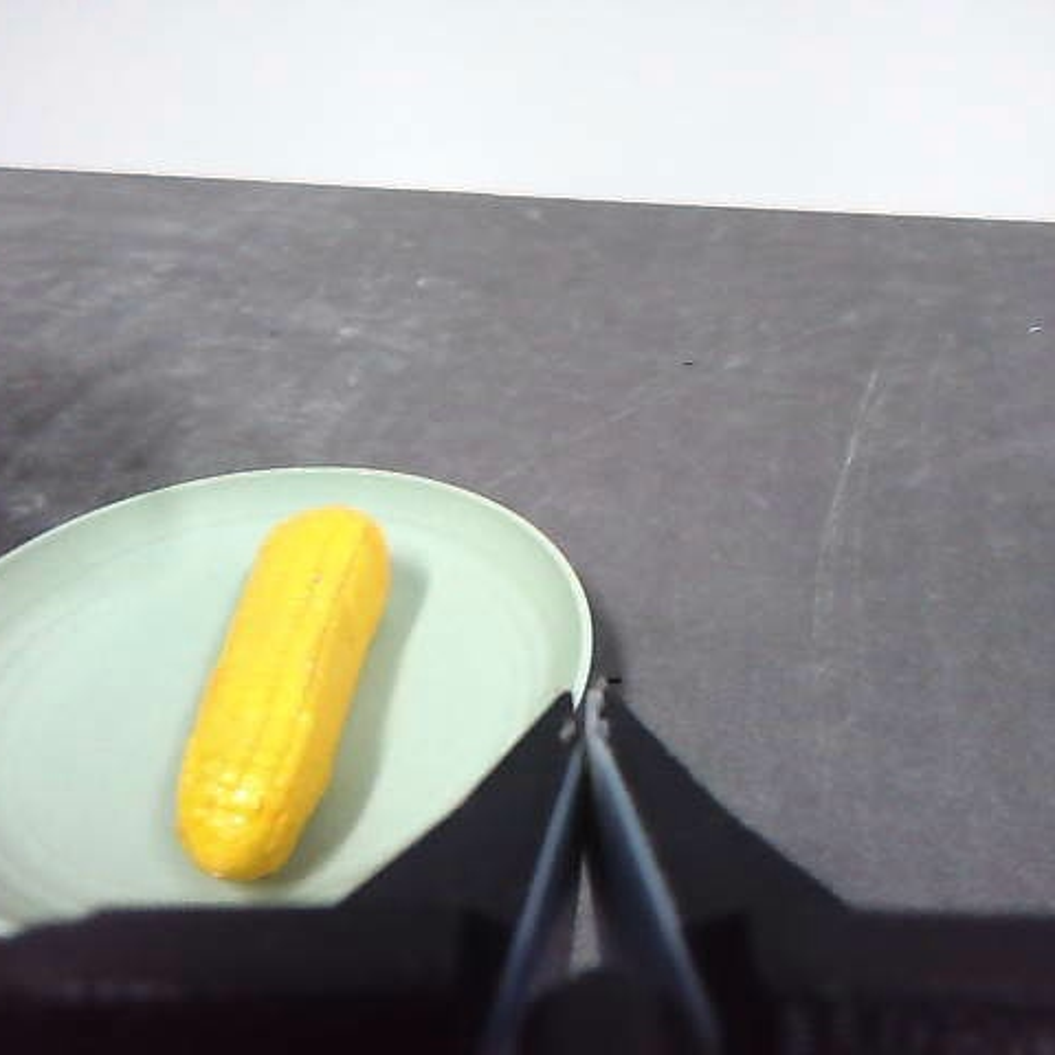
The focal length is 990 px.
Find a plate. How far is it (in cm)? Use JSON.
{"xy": [34, 704], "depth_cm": 29.8}
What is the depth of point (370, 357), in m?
0.524
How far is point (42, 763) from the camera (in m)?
0.279
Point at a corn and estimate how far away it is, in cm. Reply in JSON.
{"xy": [258, 759], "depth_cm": 24.2}
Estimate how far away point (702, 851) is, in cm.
8.8
